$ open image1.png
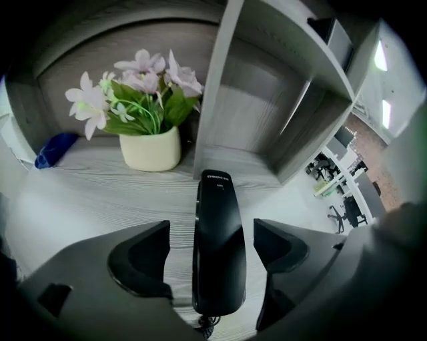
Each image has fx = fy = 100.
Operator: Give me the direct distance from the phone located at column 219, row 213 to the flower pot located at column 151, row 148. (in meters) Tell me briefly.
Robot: Around 0.150 m, point to point.
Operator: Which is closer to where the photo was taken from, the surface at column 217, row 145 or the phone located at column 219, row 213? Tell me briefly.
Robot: I'd say the phone located at column 219, row 213.
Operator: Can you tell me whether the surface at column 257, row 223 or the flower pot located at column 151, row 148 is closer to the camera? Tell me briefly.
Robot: That's the surface at column 257, row 223.
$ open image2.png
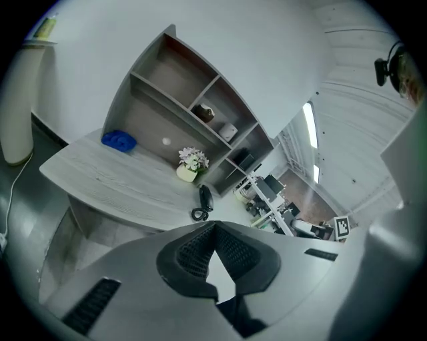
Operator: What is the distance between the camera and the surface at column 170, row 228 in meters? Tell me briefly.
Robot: I'd say 0.322 m.
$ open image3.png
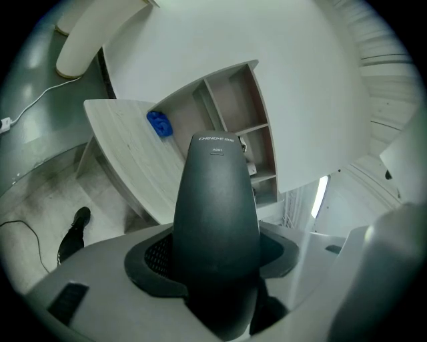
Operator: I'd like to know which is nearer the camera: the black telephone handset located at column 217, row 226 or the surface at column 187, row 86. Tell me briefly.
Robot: Going with the black telephone handset located at column 217, row 226.
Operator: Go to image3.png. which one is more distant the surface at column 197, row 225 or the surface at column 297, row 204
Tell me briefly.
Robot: Farther: the surface at column 297, row 204
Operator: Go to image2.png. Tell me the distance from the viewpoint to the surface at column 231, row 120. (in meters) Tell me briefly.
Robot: Somewhere near 0.596 m.
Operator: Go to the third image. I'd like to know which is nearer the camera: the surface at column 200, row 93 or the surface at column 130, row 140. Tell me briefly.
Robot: The surface at column 130, row 140 is nearer the lens.
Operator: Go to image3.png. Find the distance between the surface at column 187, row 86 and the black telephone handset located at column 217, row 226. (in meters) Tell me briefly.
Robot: About 0.550 m, straight-line.
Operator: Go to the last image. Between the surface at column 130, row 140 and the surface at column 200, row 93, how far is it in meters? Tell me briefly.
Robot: They're about 0.446 m apart.
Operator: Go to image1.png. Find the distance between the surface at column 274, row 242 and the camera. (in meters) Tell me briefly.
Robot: Around 0.055 m.
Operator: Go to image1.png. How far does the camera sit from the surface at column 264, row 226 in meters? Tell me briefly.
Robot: The surface at column 264, row 226 sits about 0.069 m away.
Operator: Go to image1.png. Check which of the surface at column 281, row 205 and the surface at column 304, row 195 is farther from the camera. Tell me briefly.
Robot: The surface at column 304, row 195 is deeper.
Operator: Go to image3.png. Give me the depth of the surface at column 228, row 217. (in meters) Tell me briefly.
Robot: 0.077 m or so.
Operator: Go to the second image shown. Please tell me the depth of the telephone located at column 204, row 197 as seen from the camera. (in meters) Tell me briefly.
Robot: Somewhere near 0.563 m.
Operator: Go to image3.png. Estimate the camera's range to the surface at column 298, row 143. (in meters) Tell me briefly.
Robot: 0.606 m, roughly.
